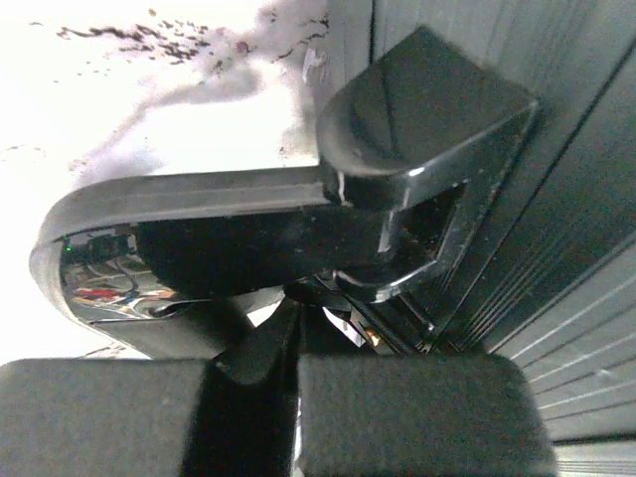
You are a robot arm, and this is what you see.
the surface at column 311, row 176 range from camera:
5.5 cm.
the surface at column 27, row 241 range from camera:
6.3 cm.
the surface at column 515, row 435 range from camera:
3.0 cm.
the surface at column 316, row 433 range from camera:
3.0 cm.
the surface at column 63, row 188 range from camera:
6.1 cm.
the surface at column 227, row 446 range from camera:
4.1 cm.
